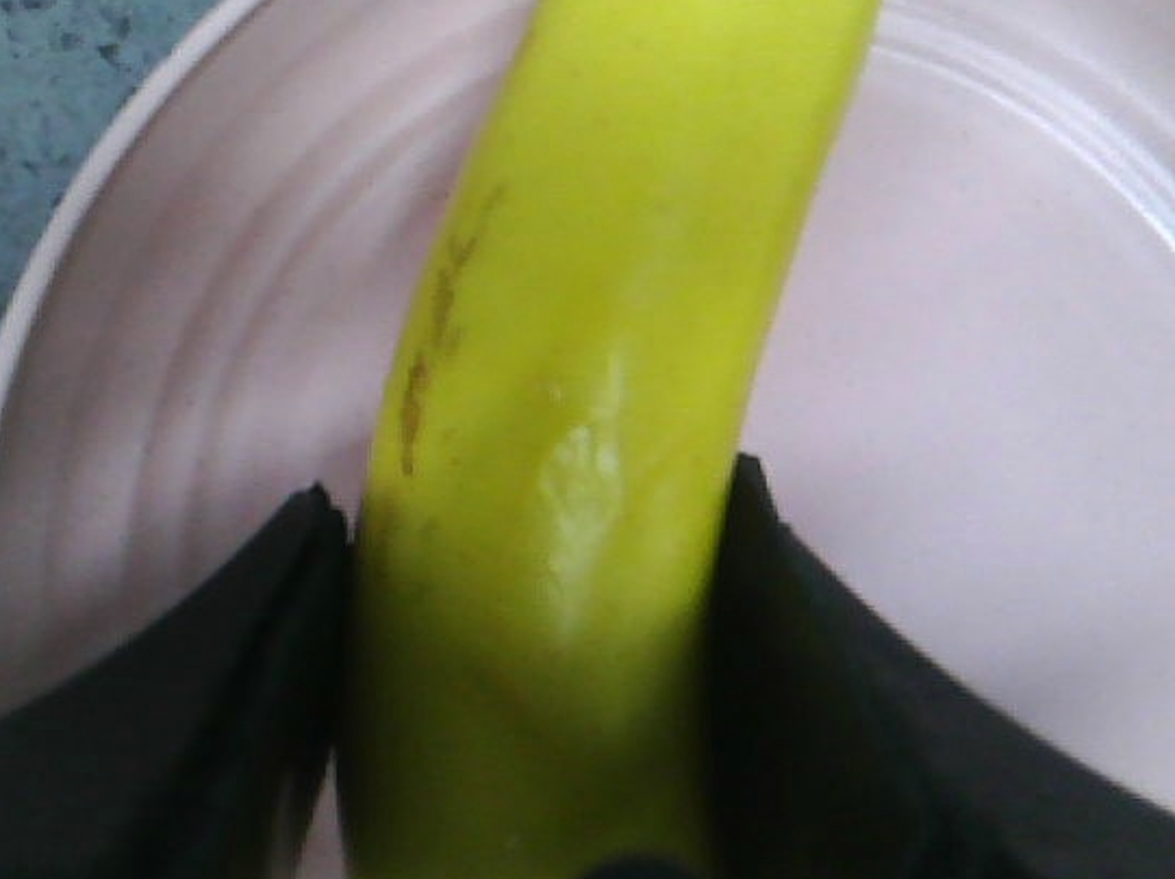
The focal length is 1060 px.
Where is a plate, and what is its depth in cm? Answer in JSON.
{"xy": [995, 422], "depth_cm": 15.2}
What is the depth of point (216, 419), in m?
0.137
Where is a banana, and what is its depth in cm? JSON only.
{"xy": [596, 298], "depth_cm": 11.0}
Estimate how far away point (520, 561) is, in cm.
10.5
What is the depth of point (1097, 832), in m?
0.066
